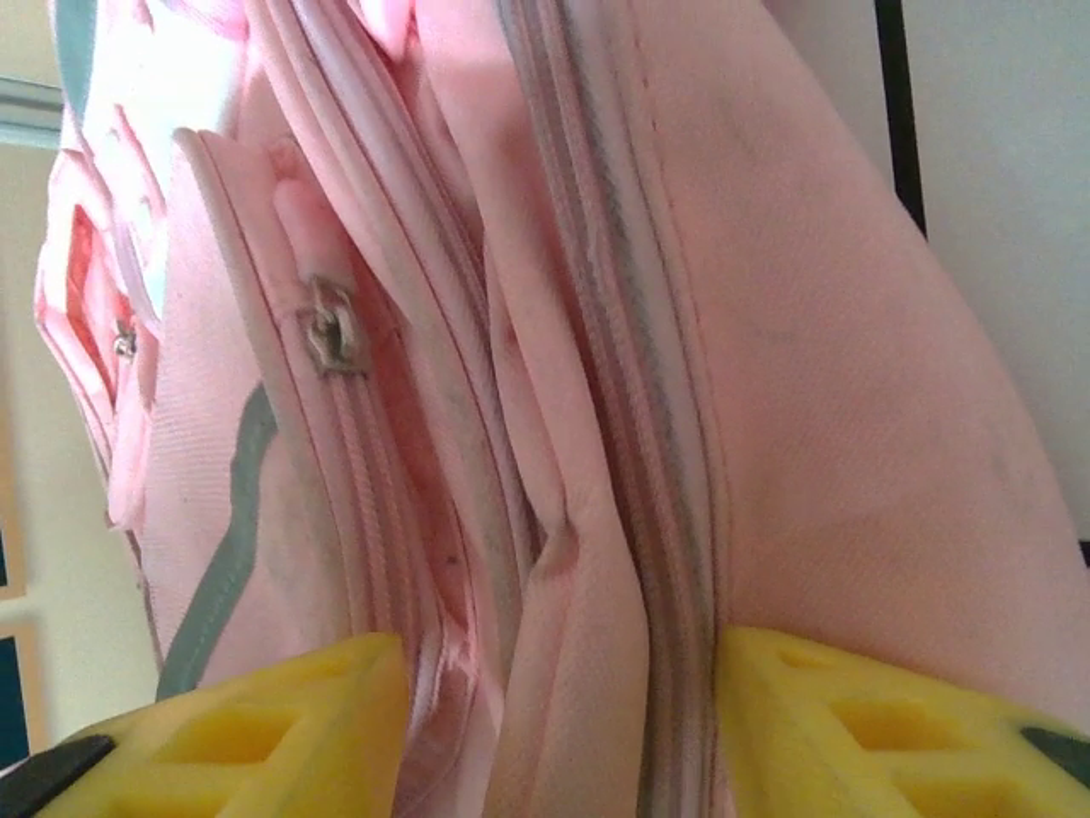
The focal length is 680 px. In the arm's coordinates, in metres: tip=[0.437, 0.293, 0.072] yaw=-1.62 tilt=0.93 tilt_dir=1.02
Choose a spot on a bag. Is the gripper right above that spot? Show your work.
Bag: pixel (625, 379)
Spot straight below the gripper: (559, 664)
Offset right in the picture ≈ 0.009 m
Offset up in the picture ≈ 0.038 m
Picture right, in the arm's axes = (cos(yaw), sin(yaw)) = (cos(-1.62), sin(-1.62)) = (-0.049, -0.999)
Picture up, in the arm's axes = (-sin(yaw), cos(yaw)) = (0.999, -0.049)
Move = offset right × picture right + offset up × picture up = 0.009 × (-0.049, -0.999) + 0.038 × (0.999, -0.049) = (0.038, -0.011) m
Goal = tip + move = (0.437, 0.293) + (0.038, -0.011) = (0.475, 0.282) m
Distance to move = √(0.038² + (-0.011)²) = 0.040 m
Lined up (within 0.02 m)? 0.040 ≥ 0.02, so no
